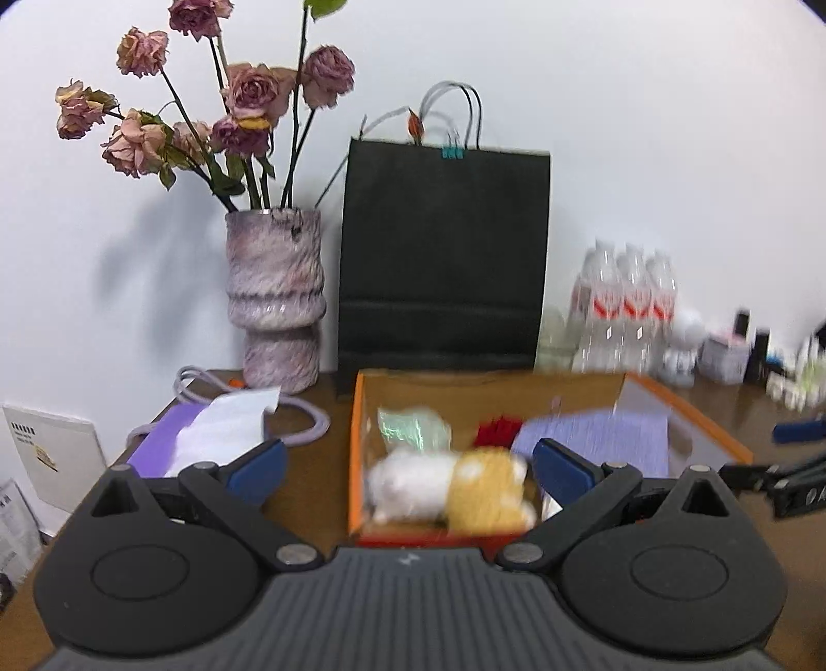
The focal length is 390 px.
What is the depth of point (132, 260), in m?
0.526
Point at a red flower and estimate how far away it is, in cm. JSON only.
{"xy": [492, 432], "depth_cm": 37.1}
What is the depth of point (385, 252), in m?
0.448
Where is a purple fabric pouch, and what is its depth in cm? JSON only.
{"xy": [603, 439], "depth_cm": 31.1}
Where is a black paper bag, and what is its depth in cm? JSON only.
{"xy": [445, 258], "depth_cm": 45.5}
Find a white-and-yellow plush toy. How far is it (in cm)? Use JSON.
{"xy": [448, 488], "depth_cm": 25.9}
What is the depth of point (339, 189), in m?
0.507
